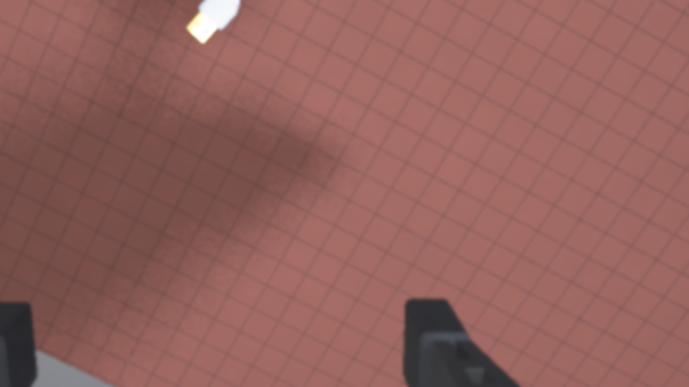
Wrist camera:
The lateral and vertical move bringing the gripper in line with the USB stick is 2 cm to the left and 6 cm up.
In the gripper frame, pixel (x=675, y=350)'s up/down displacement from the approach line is 14 cm down.
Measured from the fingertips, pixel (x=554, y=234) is 32 cm away.
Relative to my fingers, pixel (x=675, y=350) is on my right.
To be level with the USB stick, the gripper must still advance 25 cm.
